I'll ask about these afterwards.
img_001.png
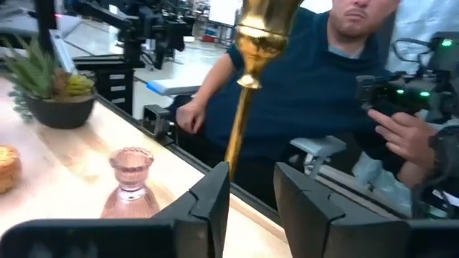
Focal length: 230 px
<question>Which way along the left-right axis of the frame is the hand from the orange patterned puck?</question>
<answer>right</answer>
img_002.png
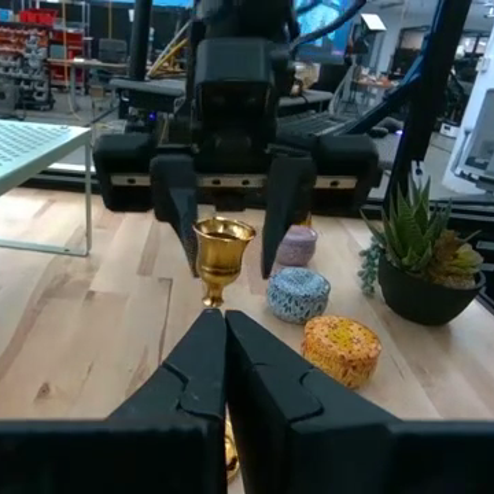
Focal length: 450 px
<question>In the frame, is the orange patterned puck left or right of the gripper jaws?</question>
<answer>right</answer>
